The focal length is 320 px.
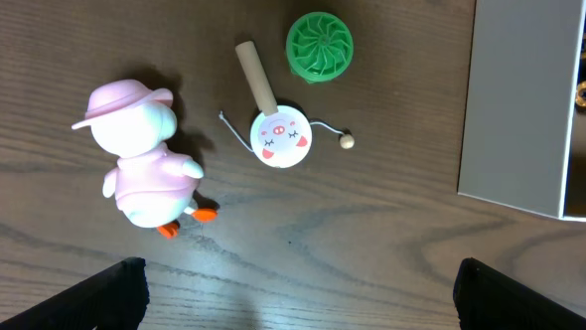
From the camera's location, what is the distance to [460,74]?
28.4 cm

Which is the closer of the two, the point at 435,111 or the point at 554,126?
the point at 554,126

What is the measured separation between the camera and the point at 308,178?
274 mm

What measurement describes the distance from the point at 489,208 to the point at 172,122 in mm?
286

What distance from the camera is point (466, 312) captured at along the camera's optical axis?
0.292 ft

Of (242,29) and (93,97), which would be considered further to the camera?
(242,29)

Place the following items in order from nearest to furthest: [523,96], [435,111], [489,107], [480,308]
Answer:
1. [480,308]
2. [523,96]
3. [489,107]
4. [435,111]

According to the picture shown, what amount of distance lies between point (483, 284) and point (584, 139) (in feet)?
1.06

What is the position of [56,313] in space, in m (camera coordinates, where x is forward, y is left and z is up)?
(0.063, 0.046, -0.029)

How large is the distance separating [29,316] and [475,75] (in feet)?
1.00

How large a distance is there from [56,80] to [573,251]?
485 mm

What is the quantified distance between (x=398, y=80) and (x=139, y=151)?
214mm

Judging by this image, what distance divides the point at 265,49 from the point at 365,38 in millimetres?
85

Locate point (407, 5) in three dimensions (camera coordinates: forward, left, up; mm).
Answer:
(274, -99, 137)

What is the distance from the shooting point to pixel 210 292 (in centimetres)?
27.0

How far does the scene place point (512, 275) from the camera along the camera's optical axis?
1.002 feet

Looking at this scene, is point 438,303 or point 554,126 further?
point 438,303

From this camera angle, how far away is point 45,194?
24.9cm

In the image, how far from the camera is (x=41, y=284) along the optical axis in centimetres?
25.3

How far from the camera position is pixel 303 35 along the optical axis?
0.24 metres

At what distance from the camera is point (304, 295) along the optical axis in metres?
0.28

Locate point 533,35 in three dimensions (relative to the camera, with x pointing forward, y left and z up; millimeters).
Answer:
(206, -157, 85)

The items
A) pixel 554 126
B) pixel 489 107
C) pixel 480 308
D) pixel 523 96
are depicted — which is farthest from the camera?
pixel 489 107
